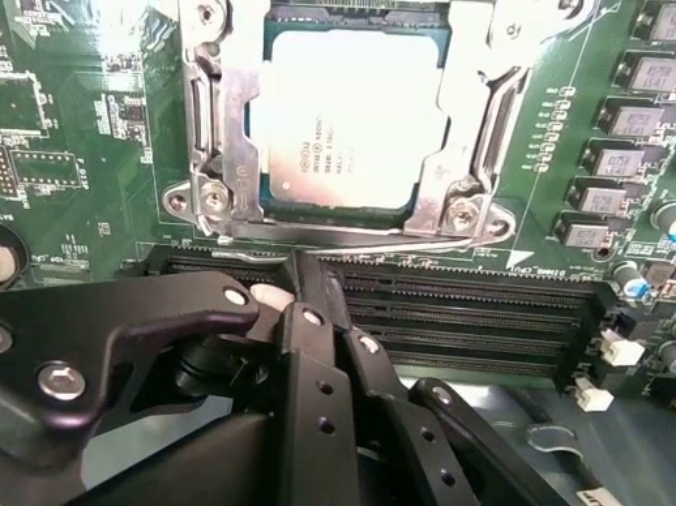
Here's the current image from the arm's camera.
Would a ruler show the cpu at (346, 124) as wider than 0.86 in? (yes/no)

Yes

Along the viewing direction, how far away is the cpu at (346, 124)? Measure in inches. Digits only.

5.1

